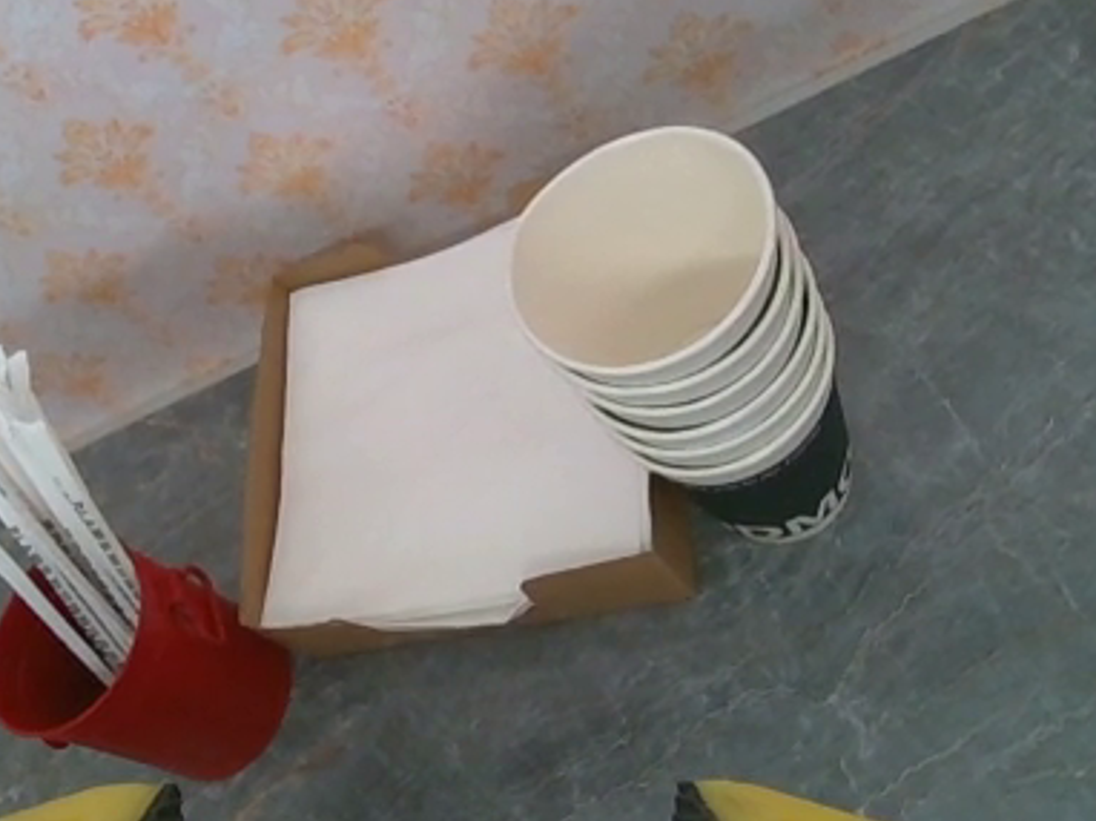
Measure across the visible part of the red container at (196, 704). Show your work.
True size ≈ 8.8 cm
Edge pixels: (120, 753), (161, 568)
Size in pixels = √((161 − 120)² + (753 − 568)²) = 189 px
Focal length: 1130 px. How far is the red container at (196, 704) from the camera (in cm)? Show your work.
Distance = focal length × true size ÷ size in pixels = 1130 × 8.8 ÷ 189 = 52.6 cm
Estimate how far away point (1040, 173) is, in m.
0.50
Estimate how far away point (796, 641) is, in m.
0.46
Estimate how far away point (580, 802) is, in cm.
47.5
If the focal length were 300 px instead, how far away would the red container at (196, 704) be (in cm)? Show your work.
Distance = focal length × true size ÷ size in pixels = 300 × 8.8 ÷ 189 = 14.0 cm
